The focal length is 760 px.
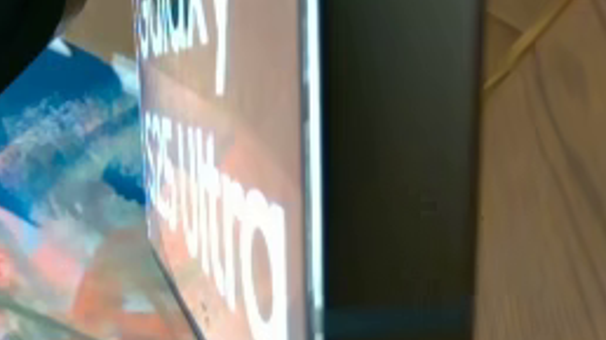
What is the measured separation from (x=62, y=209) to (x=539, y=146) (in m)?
0.563

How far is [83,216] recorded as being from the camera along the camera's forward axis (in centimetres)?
92.1

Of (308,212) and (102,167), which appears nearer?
(308,212)

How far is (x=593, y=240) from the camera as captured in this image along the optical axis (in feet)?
1.680

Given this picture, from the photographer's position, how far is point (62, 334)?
1.065 metres

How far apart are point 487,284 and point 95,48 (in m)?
0.447

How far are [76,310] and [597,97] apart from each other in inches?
28.87

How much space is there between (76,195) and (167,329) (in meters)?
0.252

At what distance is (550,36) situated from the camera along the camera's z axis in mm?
696

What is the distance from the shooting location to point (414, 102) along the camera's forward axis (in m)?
0.036

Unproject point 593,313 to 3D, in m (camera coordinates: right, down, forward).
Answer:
(0.176, 0.089, 0.477)

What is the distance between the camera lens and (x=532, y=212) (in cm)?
59.5

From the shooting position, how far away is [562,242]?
53.9cm

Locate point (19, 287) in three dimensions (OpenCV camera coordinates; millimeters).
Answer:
(-390, 160, 1007)

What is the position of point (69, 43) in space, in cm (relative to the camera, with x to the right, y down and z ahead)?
(-23.9, -12.8, 77.5)

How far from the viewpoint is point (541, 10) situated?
0.709m

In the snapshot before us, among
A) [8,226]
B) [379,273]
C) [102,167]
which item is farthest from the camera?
[8,226]

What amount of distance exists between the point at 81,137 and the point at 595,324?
58.1 centimetres

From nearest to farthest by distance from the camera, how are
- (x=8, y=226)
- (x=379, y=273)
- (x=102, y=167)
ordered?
(x=379, y=273) < (x=102, y=167) < (x=8, y=226)

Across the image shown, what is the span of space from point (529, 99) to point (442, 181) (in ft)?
2.199

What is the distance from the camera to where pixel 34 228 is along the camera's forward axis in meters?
0.938

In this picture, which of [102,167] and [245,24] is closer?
[245,24]
